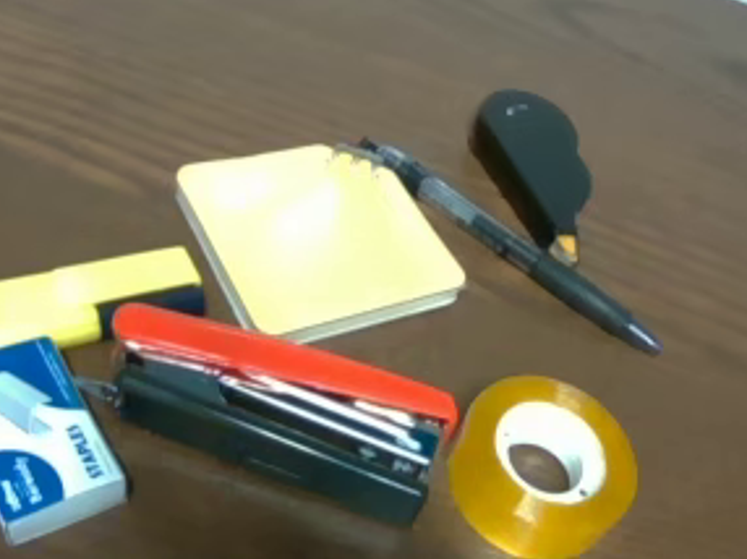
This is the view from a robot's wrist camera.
Reading this image like a line of Arabic text, which would you reach first, the red-and-black stapler at (335, 424) or the pen at (565, 286)? Answer in JSON.
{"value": "the pen"}
If the image were flipped so that left becomes right, which side of the tape roll at (531, 411) would the red-and-black stapler at (335, 424) be on, right or left? Answer in JSON.
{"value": "right"}
Would lifting the tape roll at (531, 411) straight up in the picture leave it on the right side of the image? Answer in JSON.
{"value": "yes"}
Cropping slivers off the image's upper edge, which object is lost sooner, the yellow spiral-bound notebook at (327, 254) or the tape roll at (531, 411)? Answer in JSON.
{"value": "the yellow spiral-bound notebook"}
If a waterline drawn on the image rose steadily from its bottom edge, which of the red-and-black stapler at (335, 424) or the yellow spiral-bound notebook at (327, 254) would it reach first? Answer in JSON.
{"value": "the red-and-black stapler"}
If the yellow spiral-bound notebook at (327, 254) were spun around to face directly toward the pen at (565, 286), which side of the picture would it be facing, right or left? Answer in JSON.
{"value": "right"}
